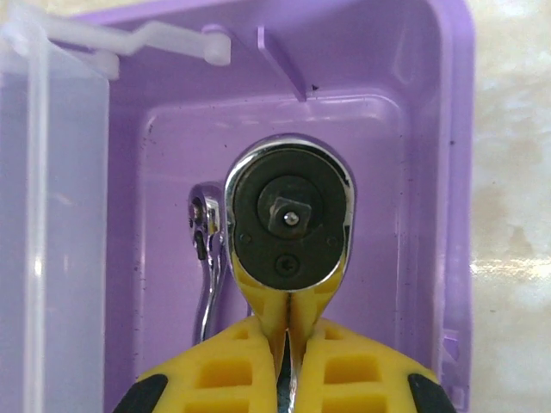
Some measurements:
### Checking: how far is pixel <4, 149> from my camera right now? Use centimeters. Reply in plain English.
Pixel <4, 149> has a depth from the camera of 11.7 centimeters.

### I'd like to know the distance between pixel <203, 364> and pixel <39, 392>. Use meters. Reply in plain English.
As the crow flies, pixel <203, 364> to pixel <39, 392> is 0.046 meters.

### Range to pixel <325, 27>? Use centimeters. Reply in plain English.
Pixel <325, 27> is at a depth of 10.3 centimeters.

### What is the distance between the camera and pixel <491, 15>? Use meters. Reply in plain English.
Pixel <491, 15> sits 0.136 meters from the camera.

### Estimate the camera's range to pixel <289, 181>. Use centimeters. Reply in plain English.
Measured from the camera, pixel <289, 181> is 6.8 centimeters away.

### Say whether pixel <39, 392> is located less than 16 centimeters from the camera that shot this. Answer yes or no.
Yes

